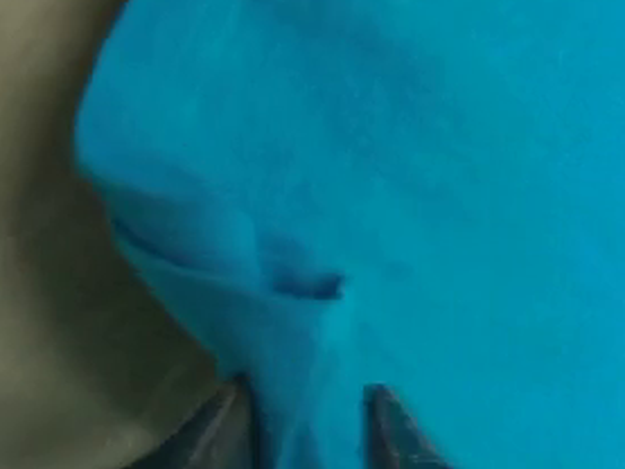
If I'm looking through this camera, how far away is the spot at x=37, y=258? In cm, please. 20.8 cm.
Along the viewing direction, how far away is the spot at x=168, y=377? In cm, please. 23.6 cm.
Checking: how far is the spot at x=46, y=373 from my camera right now? In cm, please. 21.1 cm.
What's the distance to the spot at x=12, y=312 from the camera position? In cm, please. 20.4 cm.
I need to know which is nearer the camera, the spot at x=73, y=39 or the spot at x=409, y=461. The spot at x=409, y=461.
Could you estimate how far the spot at x=28, y=350 is from the camera? In cm, please. 20.7 cm.
From the spot at x=37, y=258, how far is the spot at x=73, y=39? In cm, please. 5.2 cm.
Can you estimate how far the spot at x=46, y=373 is from the spot at x=28, y=350? In cm, please. 0.8 cm.
